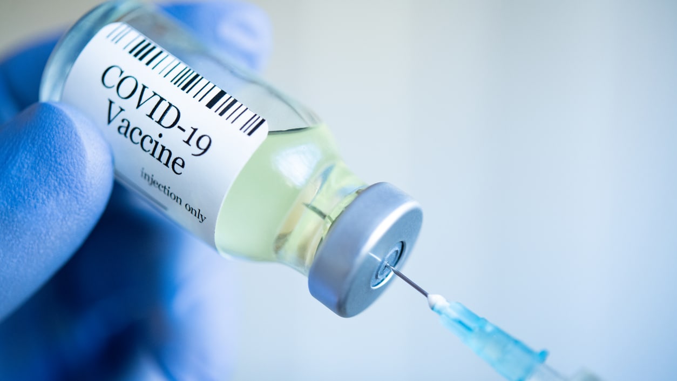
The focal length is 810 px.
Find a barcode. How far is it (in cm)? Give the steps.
Position in the image: (185, 79)
Edges: (112, 29), (257, 127)
Size in pixels = √((257 - 112)² + (127 - 29)²) = 175 px
Actual size ≈ 2.6 cm
Distance = focal length · actual size / size in pixels = 810 · 2.6 / 175 = 12.0 cm
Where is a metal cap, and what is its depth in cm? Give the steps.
Position in the image: (365, 249)
Edges: (325, 304), (403, 192)
Size in pixels = √((403 - 325)² + (304 - 192)²) = 136 px
Actual size ≈ 1.9 cm
Distance = focal length · actual size / size in pixels = 810 · 1.9 / 136 = 11.3 cm
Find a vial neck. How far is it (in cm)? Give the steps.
Position in the image: (315, 215)
Edges: (284, 263), (346, 167)
Size in pixels = √((346 - 284)² + (263 - 167)²) = 114 px
Actual size ≈ 1.7 cm
Distance = focal length · actual size / size in pixels = 810 · 1.7 / 114 = 12.1 cm
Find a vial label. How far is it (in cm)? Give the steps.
Position in the image: (163, 124)
Edges: (90, 40), (224, 195)
Size in pixels = √((224 - 90)² + (195 - 40)²) = 205 px
Actual size ≈ 3.0 cm
Distance = focal length · actual size / size in pixels = 810 · 3.0 / 205 = 11.9 cm
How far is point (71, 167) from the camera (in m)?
0.123
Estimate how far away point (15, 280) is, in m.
0.125
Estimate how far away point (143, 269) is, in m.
0.150
